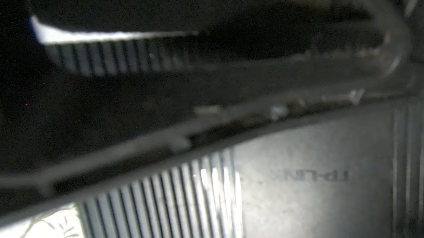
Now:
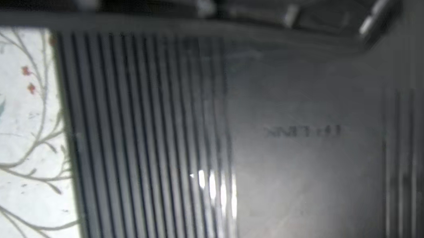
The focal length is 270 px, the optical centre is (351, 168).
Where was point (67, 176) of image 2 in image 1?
out of view
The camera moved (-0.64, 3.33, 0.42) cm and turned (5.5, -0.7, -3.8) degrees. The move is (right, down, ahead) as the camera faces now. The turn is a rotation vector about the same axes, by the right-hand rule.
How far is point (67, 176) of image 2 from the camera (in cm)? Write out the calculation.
Same point in image 1: out of view, so can't triangulate
Depth by eye ≈ 11.1 cm
